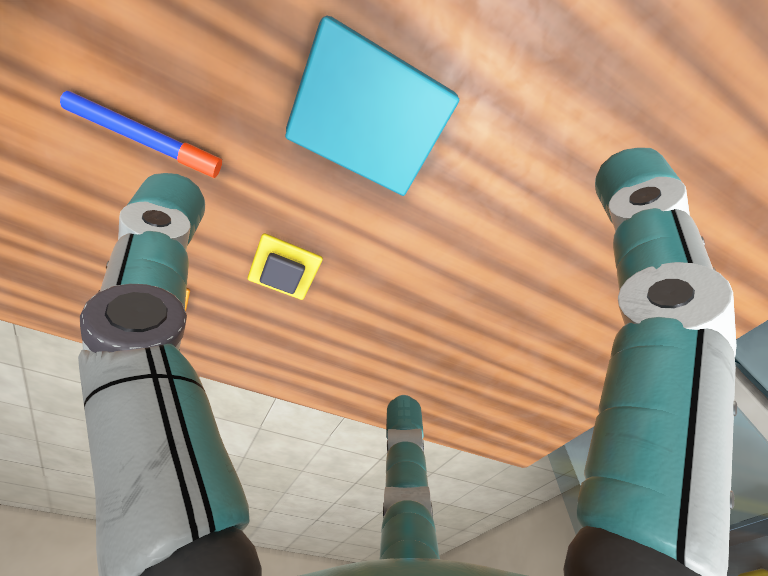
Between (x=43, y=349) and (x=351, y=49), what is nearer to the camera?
(x=351, y=49)

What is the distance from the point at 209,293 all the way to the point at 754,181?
676 mm

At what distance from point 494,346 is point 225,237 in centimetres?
42.1

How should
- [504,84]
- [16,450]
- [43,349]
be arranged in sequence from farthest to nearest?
[16,450], [43,349], [504,84]

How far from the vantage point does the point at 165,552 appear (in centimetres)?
4.2

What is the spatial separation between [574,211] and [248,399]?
75.37 inches

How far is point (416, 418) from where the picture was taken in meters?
0.149

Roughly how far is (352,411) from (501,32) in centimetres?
61.2

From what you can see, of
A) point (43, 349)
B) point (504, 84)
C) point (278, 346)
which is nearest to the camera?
point (504, 84)

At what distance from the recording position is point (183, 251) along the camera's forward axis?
8.0cm

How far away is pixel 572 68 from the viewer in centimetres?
33.0

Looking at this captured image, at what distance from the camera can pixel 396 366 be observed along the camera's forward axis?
597 millimetres

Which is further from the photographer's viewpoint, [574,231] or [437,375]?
[437,375]

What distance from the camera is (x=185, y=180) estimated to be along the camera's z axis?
94 mm

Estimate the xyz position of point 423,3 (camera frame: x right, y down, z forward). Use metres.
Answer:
(0.033, -0.241, 0.301)

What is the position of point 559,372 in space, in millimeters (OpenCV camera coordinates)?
(297, 143, 602)

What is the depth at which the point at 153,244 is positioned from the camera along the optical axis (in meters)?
0.074

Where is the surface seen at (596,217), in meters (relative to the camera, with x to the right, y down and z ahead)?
(0.252, -0.084, 0.423)

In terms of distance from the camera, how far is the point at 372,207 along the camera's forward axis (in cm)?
41.8

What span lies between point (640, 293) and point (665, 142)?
423 mm

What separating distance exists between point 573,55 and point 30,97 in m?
0.519

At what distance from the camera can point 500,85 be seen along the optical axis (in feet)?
1.111

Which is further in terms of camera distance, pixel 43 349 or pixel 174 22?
pixel 43 349
